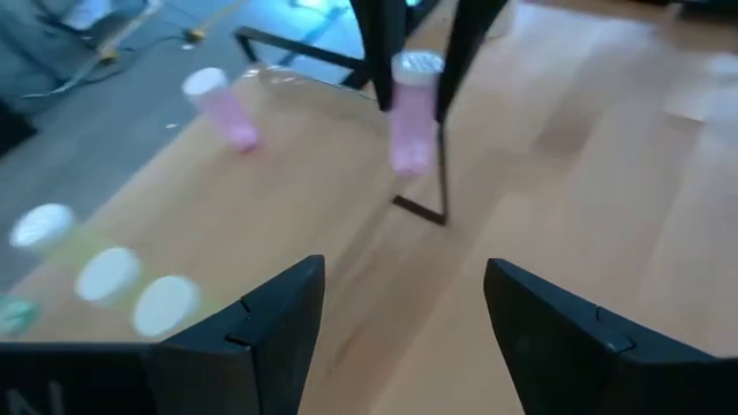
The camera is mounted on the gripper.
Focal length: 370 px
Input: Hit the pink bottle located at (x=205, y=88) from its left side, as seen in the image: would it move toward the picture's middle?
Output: Yes
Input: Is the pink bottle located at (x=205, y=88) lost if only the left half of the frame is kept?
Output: No
